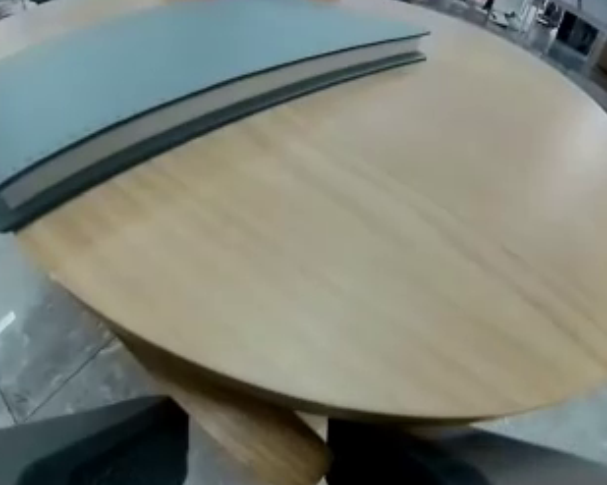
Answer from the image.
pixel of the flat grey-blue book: (x=154, y=79)
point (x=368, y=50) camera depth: 0.120 m
